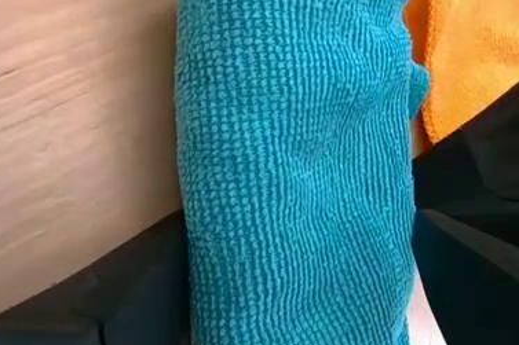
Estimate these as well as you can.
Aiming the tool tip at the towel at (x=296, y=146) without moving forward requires 0.2 centimetres left and 2.5 centimetres up.
